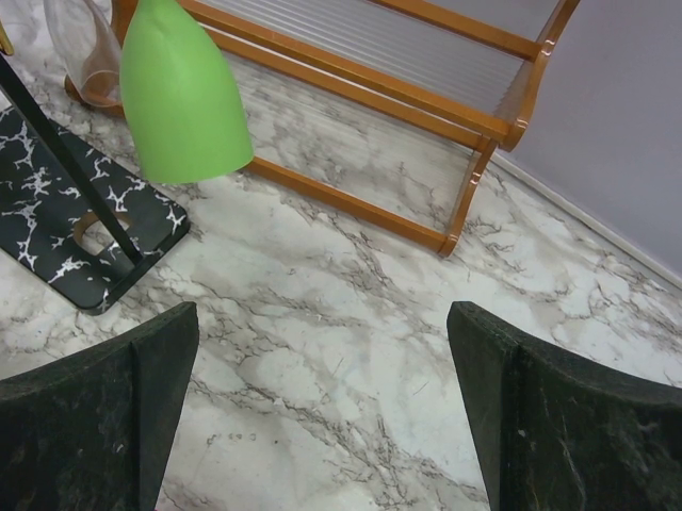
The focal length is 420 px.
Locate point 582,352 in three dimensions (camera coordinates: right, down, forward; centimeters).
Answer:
(25.7, 10.3, 44.7)

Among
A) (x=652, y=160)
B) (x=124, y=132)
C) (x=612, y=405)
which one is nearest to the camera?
(x=612, y=405)

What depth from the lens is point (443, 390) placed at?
41.1 centimetres

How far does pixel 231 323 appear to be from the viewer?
0.42 metres

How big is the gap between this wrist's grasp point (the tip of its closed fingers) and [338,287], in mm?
299

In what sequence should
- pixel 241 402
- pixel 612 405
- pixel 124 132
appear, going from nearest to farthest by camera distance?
pixel 612 405
pixel 241 402
pixel 124 132

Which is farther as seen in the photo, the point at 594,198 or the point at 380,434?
the point at 594,198

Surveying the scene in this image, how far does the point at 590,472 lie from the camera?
6.9 centimetres

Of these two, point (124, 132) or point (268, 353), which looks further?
point (124, 132)

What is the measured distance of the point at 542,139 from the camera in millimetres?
525

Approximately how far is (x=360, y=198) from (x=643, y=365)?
0.36m

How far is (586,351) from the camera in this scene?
0.45 metres

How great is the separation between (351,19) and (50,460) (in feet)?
1.66

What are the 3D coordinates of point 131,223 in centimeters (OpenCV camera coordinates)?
(-21.8, -3.6, 43.1)

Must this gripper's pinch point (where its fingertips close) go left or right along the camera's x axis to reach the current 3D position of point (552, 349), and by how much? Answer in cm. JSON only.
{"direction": "right", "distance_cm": 5.6}

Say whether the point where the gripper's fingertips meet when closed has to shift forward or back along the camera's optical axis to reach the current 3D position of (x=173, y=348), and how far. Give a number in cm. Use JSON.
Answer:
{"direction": "back", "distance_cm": 2.4}

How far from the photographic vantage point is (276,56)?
57.0 centimetres

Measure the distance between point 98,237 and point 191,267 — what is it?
0.10 m

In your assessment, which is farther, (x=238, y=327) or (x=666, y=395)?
(x=238, y=327)

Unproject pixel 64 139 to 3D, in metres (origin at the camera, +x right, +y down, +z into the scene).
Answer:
(-0.314, -0.132, 0.467)

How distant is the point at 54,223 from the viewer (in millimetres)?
420

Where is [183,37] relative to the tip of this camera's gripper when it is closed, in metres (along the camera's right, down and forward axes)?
(-0.091, -0.153, 0.105)

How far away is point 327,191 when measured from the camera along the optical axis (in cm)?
47.1

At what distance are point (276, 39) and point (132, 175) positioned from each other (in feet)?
0.71

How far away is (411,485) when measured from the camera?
0.37m

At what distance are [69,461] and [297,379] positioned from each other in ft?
1.09

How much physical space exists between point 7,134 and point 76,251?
0.589 feet
